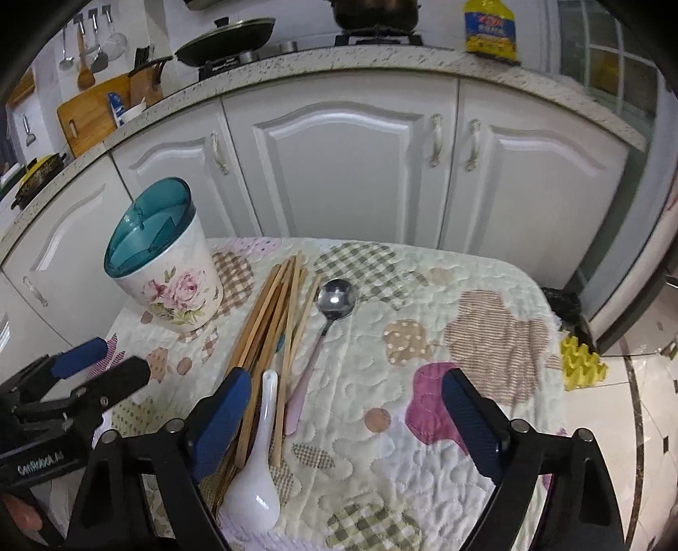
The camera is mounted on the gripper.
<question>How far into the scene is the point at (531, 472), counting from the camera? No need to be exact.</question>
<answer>4 centimeters.</answer>
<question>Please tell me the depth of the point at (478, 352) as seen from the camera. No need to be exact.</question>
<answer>22 centimeters.</answer>
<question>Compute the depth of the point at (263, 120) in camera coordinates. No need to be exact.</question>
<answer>40 centimeters.</answer>
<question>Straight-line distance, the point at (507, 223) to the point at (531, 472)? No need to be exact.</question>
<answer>59 centimeters.</answer>
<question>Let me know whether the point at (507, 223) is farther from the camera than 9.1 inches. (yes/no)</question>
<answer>Yes.</answer>
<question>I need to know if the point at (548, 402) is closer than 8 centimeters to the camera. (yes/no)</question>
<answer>No.</answer>
